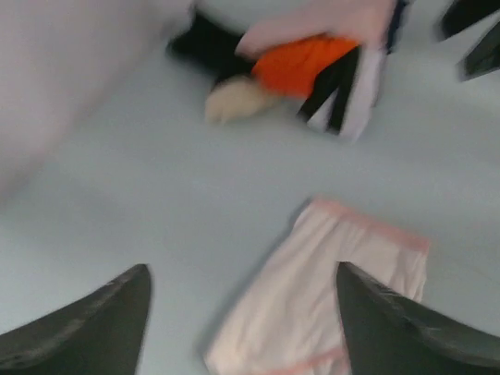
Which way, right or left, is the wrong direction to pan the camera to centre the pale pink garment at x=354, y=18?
left
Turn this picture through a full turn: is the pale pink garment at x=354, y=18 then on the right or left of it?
right
